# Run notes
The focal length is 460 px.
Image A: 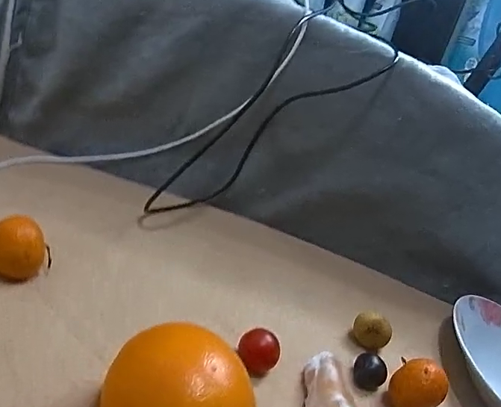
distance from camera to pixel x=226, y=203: 0.406 m
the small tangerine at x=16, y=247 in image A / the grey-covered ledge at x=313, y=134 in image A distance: 0.249 m
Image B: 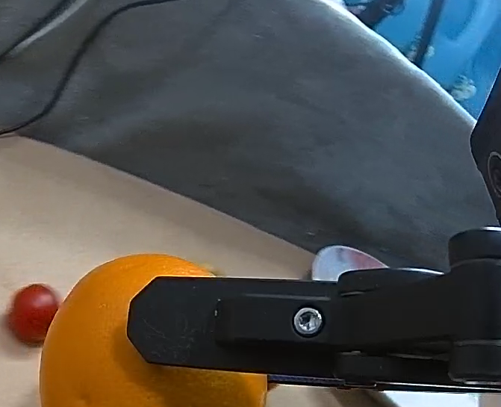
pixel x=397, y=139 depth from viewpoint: 0.367 m
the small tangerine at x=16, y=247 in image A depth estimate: 0.225 m
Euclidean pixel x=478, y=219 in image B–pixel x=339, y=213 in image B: 0.156 m
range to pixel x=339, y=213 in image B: 0.398 m
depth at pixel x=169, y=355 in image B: 0.088 m
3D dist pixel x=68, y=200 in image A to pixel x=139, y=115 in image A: 0.096 m
